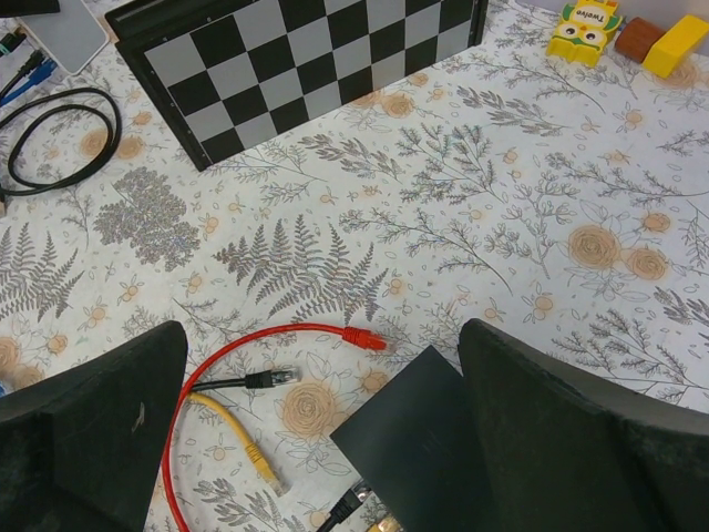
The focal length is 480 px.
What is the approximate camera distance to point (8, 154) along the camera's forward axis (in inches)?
19.89

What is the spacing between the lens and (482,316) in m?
0.387

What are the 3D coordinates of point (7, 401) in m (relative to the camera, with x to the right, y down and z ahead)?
(-0.063, 0.025, 0.082)

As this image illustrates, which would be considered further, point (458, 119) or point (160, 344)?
point (458, 119)

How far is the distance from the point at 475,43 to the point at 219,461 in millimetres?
459

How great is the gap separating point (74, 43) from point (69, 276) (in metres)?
0.279

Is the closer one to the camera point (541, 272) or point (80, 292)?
point (541, 272)

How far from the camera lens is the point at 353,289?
1.332 ft

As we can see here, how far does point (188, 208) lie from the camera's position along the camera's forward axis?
0.454 m

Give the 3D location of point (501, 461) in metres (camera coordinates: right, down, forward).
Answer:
(0.035, 0.047, 0.118)

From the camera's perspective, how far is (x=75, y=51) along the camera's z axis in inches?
20.73

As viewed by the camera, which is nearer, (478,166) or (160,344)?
(160,344)

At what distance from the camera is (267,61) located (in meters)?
0.399

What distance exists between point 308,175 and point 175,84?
140 millimetres

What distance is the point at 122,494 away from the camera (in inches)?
3.90

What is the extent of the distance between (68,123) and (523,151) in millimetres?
481

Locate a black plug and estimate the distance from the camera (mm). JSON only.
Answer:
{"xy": [351, 505], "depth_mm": 328}

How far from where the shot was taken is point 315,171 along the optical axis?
45.7cm
